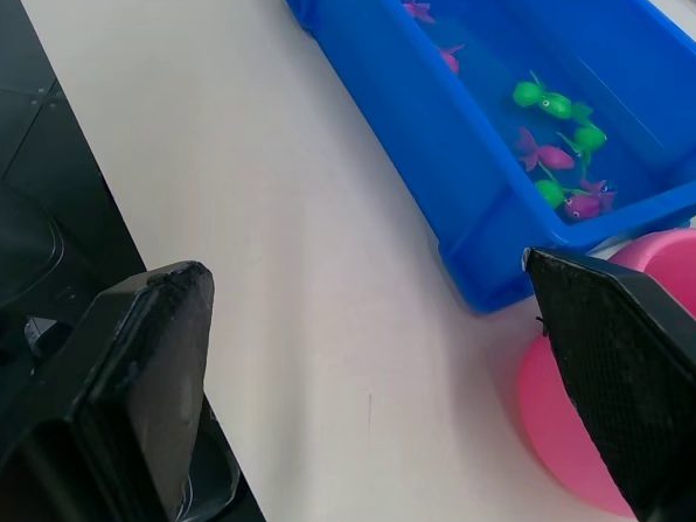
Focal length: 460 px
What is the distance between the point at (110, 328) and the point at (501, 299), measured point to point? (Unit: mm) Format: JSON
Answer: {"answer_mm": 223}
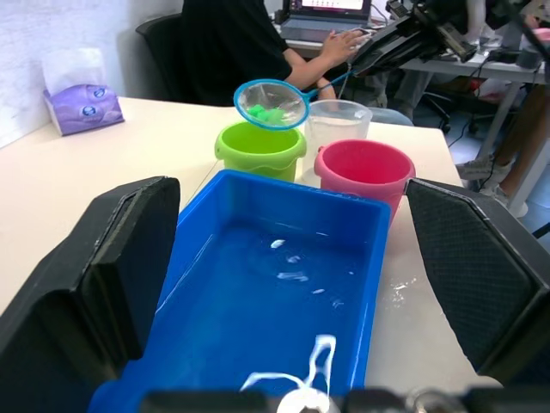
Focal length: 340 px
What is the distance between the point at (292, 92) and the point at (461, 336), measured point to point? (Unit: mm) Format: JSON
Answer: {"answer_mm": 405}
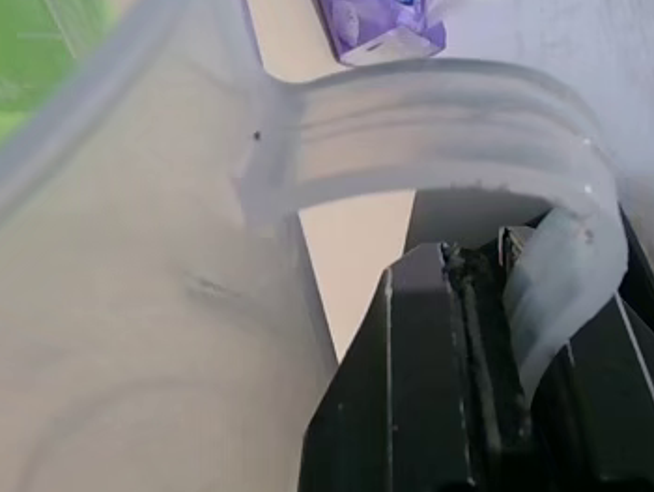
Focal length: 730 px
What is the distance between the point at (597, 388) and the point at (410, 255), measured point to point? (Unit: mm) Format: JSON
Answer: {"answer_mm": 24}
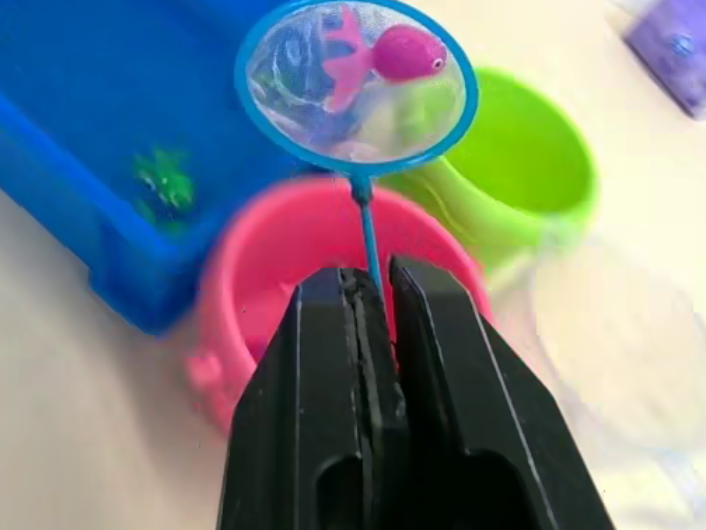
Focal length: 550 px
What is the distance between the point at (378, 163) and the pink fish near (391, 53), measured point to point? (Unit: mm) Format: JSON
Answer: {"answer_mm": 51}
